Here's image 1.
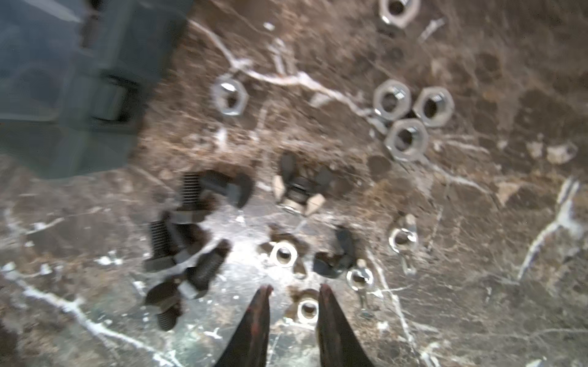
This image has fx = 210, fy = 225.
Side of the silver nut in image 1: right.
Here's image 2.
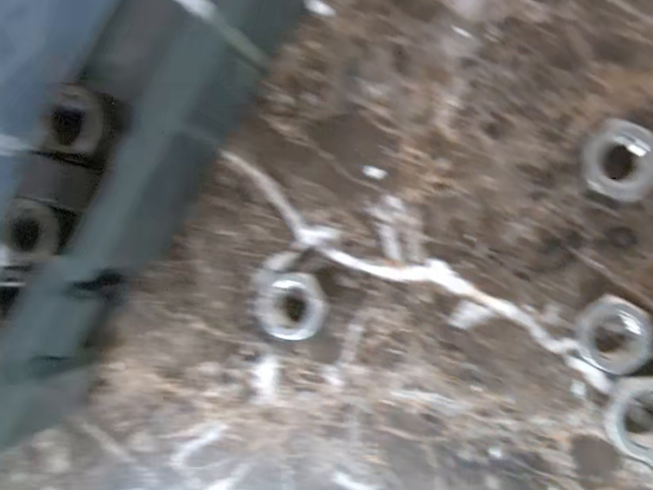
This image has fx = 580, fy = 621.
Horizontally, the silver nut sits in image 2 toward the right.
